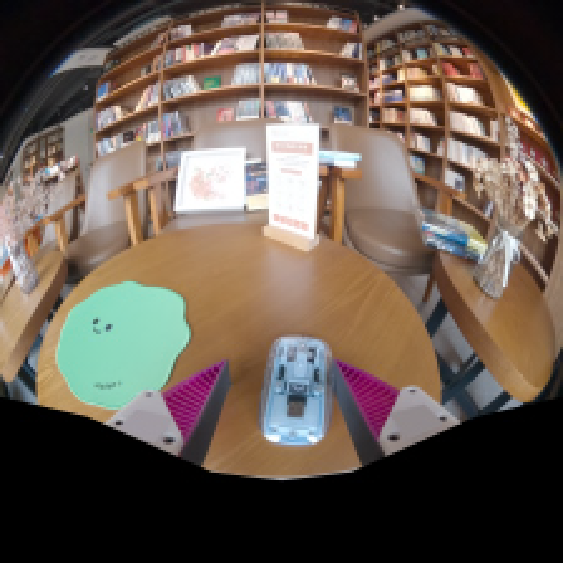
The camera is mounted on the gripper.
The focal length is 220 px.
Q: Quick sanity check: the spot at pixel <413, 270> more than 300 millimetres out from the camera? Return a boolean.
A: True
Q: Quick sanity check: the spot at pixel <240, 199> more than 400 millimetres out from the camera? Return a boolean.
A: True
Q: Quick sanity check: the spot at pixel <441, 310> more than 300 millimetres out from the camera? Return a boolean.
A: True
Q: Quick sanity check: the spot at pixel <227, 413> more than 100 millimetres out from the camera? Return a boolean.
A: True
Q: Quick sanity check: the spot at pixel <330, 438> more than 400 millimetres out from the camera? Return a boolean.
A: False
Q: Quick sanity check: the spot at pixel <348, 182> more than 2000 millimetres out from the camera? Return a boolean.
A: False
